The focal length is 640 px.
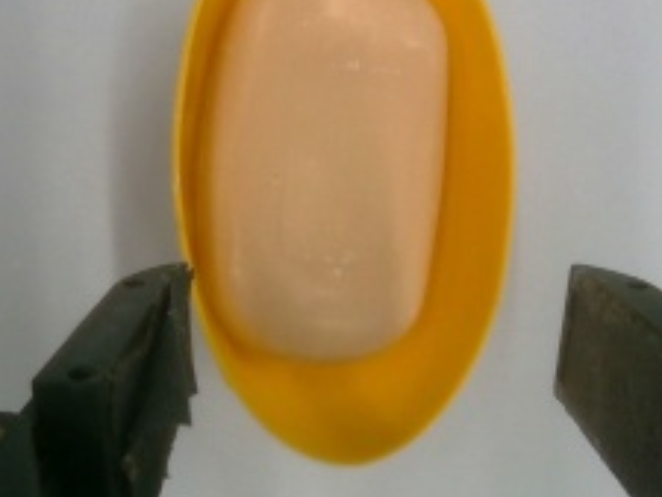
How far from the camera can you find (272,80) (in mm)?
146

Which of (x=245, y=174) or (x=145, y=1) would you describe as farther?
(x=145, y=1)

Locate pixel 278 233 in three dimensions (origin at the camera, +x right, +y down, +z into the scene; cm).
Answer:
(-1.2, -0.3, 14.7)

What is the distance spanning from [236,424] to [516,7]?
159 millimetres

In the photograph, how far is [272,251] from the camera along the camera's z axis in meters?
0.147

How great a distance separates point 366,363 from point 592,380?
0.074m

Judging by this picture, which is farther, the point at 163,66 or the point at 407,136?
the point at 163,66

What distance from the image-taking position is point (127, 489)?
7.0 cm

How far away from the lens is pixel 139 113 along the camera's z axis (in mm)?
177

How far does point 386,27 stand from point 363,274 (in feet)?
0.191

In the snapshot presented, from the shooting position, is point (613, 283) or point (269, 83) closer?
point (613, 283)

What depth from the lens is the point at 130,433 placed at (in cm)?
7.1

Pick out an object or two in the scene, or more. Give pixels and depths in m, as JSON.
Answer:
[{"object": "yellow soap dish", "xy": [478, 207], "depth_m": 0.173}, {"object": "pale peach soap bar", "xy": [328, 154], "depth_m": 0.148}]

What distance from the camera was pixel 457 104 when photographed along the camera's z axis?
174mm

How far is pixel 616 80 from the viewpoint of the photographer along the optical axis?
0.221 m

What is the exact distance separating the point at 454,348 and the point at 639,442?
0.084 meters

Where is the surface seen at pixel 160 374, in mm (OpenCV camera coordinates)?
(-22, 17, 83)

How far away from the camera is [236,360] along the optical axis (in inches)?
5.75
